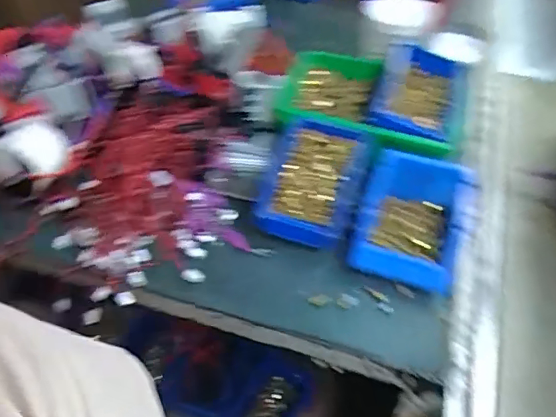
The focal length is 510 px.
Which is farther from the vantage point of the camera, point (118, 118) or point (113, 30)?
point (113, 30)

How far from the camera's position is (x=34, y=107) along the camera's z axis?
27.94 inches

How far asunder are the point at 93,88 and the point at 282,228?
36.4 cm

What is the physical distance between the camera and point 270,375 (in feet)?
2.896

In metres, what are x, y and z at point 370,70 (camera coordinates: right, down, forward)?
(0.142, -0.212, 0.787)

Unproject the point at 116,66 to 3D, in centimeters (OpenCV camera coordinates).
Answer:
(-24.0, -21.1, 74.5)

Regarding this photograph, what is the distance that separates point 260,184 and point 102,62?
0.309 metres

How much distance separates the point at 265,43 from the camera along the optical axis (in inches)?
35.16

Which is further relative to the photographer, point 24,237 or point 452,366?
point 24,237

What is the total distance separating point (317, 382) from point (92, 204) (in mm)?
498

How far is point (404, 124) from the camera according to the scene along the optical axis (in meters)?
0.666

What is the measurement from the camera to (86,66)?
76.4 centimetres

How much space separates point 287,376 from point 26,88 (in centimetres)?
62.2

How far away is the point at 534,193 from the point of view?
0.712 m

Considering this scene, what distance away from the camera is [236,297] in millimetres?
572

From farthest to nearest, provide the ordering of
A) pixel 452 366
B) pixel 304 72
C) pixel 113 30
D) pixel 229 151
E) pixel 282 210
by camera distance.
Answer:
pixel 113 30
pixel 304 72
pixel 229 151
pixel 282 210
pixel 452 366

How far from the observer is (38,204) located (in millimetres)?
623

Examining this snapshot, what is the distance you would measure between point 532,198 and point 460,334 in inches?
10.20

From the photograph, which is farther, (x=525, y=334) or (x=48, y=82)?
(x=48, y=82)

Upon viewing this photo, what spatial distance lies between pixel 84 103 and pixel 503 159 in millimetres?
626

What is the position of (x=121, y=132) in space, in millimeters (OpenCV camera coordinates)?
(-227, -110, 727)

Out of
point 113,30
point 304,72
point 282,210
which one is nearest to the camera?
point 282,210

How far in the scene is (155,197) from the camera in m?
0.649
